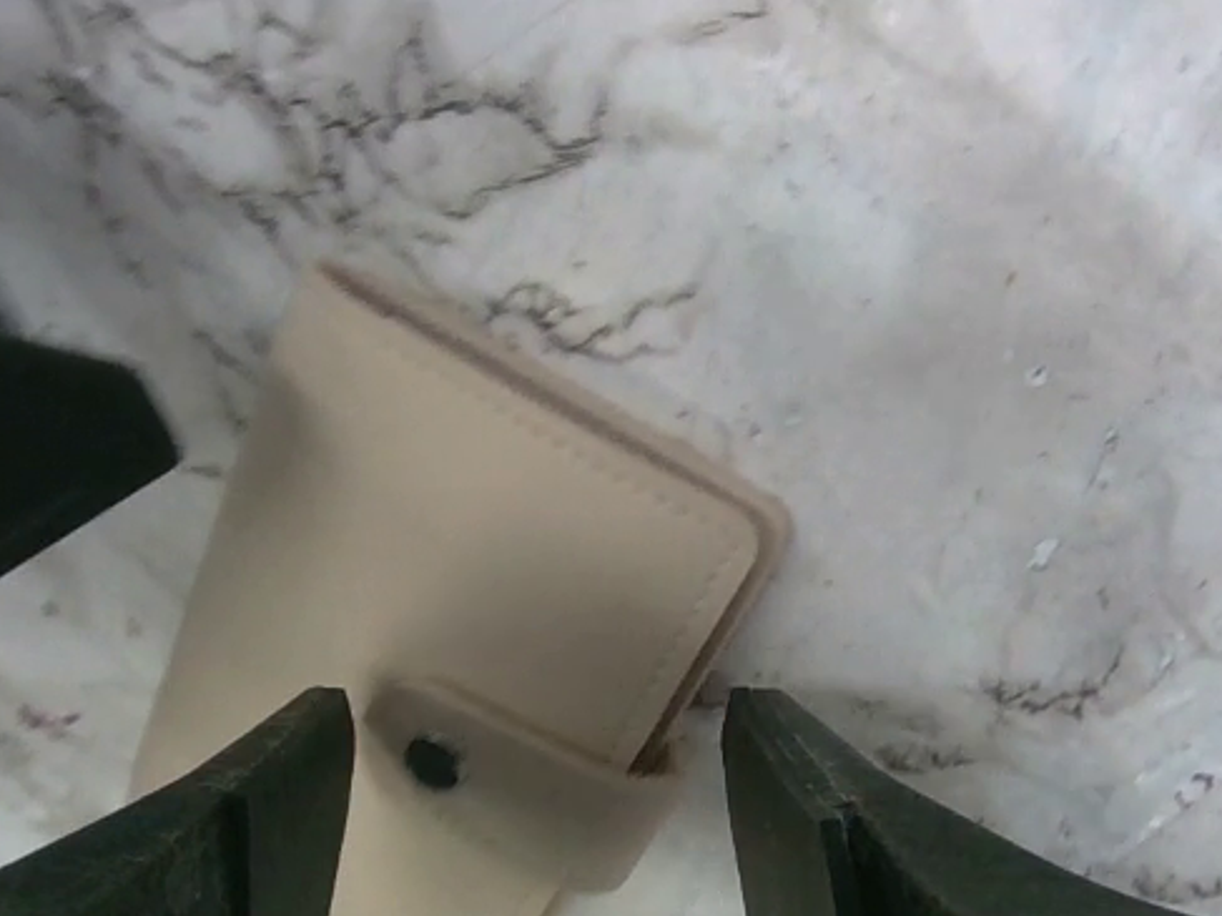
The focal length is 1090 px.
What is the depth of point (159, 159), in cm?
16.6
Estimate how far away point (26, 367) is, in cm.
11.3
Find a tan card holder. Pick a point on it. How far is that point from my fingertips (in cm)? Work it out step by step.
Where the fingertips would meet: pixel (540, 711), depth ~ 14.9 cm
Tan card holder: pixel (490, 558), depth ~ 15.1 cm
Forward = object depth - fingertip depth = 15.1 - 14.9 = 0.2 cm
Right of the fingertips ~ -0.7 cm
Down from the fingertips ~ -2.1 cm
Total distance = sqrt(forward**2 + right**2 + down**2) = sqrt(0.2**2 + (-0.7)**2 + (-2.1)**2) = 2.2 cm
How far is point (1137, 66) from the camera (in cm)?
12.6
